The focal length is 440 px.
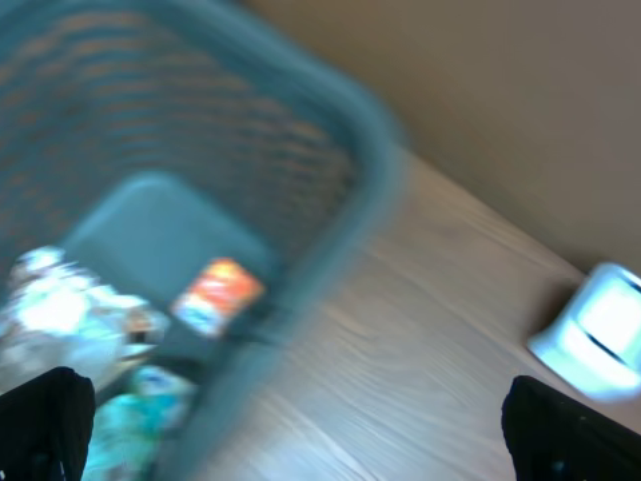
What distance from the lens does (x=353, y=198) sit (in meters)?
0.268

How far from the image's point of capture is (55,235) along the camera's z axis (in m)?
0.443

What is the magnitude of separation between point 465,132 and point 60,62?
469 millimetres

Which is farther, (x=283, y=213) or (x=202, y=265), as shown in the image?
(x=202, y=265)

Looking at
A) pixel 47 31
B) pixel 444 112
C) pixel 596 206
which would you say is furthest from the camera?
pixel 444 112

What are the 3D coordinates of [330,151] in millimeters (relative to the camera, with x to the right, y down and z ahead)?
(7, -65, 319)

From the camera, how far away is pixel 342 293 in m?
0.536

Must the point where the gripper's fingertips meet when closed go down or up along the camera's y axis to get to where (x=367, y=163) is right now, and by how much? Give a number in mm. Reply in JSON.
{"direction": "up", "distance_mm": 82}

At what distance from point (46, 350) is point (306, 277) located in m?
0.299

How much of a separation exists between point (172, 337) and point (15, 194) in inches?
7.90

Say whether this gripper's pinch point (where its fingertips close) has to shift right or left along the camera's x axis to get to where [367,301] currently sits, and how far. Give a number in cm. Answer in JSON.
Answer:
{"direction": "right", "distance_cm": 6.4}

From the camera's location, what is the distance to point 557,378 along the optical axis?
1.785 feet

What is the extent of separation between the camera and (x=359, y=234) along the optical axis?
253 millimetres

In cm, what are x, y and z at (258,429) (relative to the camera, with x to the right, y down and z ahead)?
(-6.7, 20.2, 45.8)

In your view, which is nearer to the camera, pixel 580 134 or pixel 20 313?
pixel 20 313

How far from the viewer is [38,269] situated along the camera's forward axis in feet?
1.286

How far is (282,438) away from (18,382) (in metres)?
0.264

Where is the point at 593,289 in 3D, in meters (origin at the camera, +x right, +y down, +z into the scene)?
(0.311, 0.056, 0.511)

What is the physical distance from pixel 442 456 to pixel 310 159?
36.2cm

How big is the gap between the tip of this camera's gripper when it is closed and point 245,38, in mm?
270

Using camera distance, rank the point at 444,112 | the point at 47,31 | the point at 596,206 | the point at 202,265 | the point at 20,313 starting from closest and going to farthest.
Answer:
the point at 47,31
the point at 20,313
the point at 202,265
the point at 596,206
the point at 444,112

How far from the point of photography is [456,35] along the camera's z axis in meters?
0.498

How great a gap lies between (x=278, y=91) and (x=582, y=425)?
28.5 centimetres

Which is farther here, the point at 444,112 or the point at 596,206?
the point at 444,112

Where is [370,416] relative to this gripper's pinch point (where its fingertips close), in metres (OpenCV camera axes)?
(0.062, 0.162, 0.391)

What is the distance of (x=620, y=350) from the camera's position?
19.59 inches

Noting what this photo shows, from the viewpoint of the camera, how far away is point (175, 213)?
1.647 ft
